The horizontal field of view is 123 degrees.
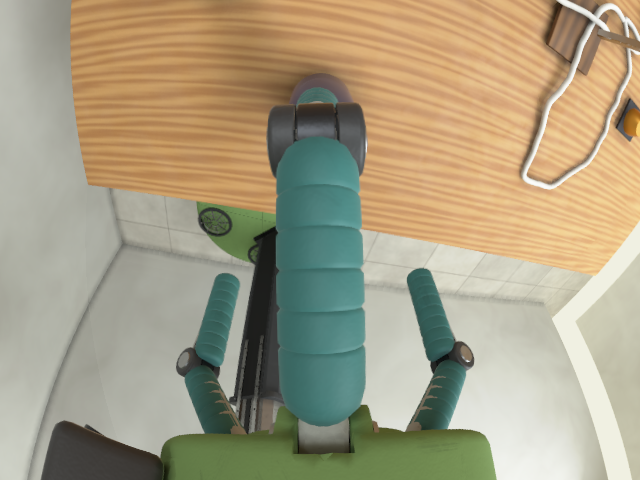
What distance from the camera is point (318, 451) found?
3.8 cm

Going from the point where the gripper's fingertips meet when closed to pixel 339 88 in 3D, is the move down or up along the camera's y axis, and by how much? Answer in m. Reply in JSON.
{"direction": "up", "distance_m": 0.151}

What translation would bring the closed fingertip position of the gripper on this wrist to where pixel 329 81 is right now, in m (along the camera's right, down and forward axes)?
(0.009, -0.167, 0.155)

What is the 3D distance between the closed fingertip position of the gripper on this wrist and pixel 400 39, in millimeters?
307

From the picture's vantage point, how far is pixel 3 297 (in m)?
0.56

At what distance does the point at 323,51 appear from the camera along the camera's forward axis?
31.0 centimetres

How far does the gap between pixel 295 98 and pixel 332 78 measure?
75 millimetres

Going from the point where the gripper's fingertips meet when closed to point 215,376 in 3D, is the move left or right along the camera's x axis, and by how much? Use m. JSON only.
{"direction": "left", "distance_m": 0.045}

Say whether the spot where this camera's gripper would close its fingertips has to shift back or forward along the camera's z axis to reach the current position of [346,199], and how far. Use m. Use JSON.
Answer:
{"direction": "back", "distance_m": 0.090}

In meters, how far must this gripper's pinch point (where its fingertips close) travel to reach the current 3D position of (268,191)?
0.33

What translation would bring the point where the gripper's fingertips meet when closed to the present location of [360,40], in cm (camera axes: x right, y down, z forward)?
(4.8, -23.6, 16.7)

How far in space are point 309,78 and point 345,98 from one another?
87 millimetres

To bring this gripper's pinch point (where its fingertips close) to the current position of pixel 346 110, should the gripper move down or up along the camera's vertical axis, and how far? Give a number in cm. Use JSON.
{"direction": "up", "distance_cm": 1.9}

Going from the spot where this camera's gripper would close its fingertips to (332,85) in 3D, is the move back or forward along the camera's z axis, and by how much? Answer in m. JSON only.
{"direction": "forward", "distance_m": 0.142}

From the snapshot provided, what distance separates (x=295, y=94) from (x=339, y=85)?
49 mm

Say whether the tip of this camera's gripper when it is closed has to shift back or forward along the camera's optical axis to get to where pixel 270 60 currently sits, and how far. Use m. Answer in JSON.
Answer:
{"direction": "forward", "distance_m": 0.183}

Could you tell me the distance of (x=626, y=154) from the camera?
1.193 ft

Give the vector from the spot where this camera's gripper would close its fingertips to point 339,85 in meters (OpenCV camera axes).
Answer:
(0.020, -0.163, 0.157)

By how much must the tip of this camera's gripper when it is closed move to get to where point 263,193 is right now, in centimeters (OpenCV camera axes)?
(-8.7, -6.9, 31.5)

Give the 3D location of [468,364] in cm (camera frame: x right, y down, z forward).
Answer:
(6.2, 5.2, 10.7)
